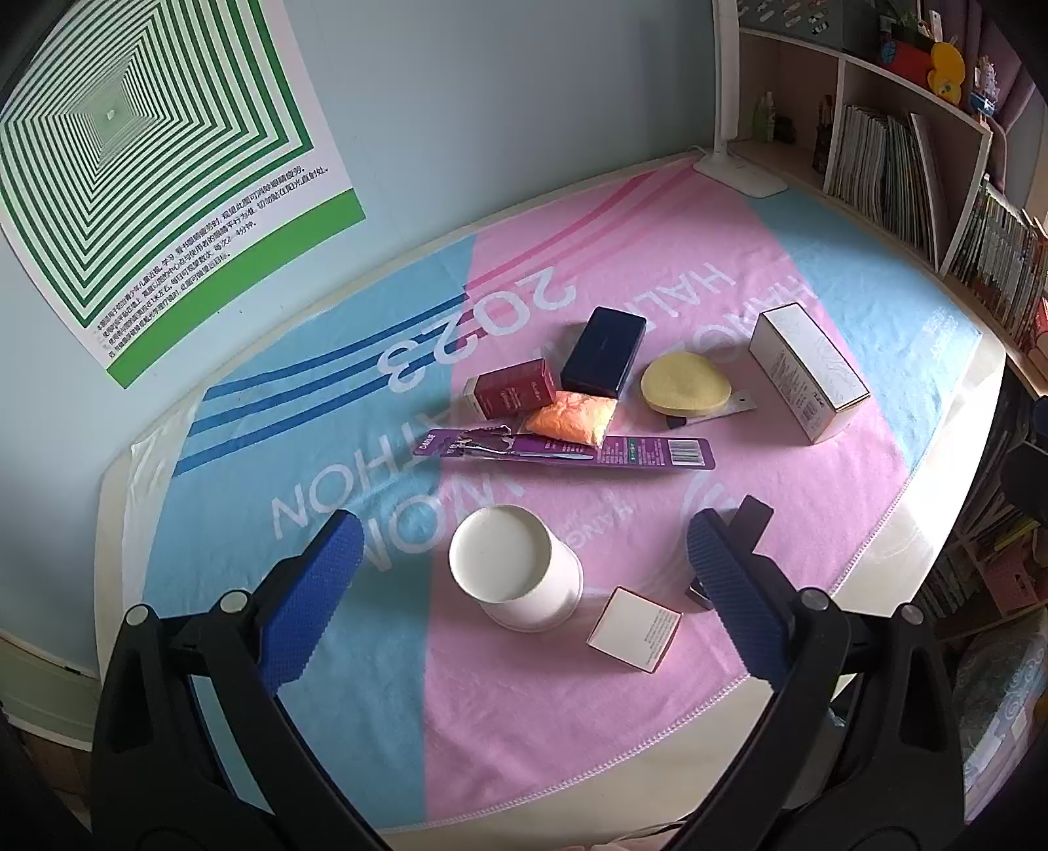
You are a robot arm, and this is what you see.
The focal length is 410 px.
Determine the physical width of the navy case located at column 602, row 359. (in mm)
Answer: 51 mm
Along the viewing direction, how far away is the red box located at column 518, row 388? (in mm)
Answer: 308 mm
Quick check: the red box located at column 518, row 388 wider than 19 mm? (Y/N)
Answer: Y
